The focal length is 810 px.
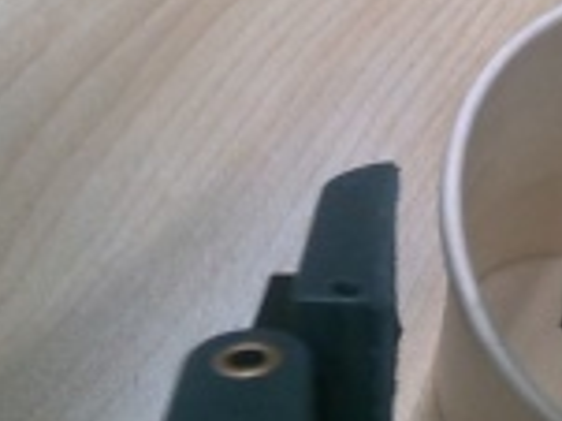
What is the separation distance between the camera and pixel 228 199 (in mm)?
189

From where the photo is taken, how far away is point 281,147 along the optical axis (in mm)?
197

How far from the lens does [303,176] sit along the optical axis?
0.633 ft

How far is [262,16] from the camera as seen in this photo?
0.220 m

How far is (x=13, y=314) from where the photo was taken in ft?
0.562

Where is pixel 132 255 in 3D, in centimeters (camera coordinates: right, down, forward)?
(-3.1, 0.9, 18.0)

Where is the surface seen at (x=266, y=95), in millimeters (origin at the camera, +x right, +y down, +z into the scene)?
(-3, -29, 206)

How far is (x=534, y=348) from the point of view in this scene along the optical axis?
0.572 ft

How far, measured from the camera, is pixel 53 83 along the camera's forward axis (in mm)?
202

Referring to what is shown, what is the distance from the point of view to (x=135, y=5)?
0.716ft

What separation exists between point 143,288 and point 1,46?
0.076 meters

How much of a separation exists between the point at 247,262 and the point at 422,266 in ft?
0.129

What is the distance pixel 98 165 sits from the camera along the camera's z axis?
191 mm

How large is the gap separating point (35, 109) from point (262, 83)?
54mm

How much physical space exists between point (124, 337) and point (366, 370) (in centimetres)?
10.4

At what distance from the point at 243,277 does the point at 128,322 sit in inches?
0.99

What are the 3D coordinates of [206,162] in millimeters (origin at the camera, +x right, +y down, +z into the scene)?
(-17, -11, 194)

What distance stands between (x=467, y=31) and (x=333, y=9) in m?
0.039
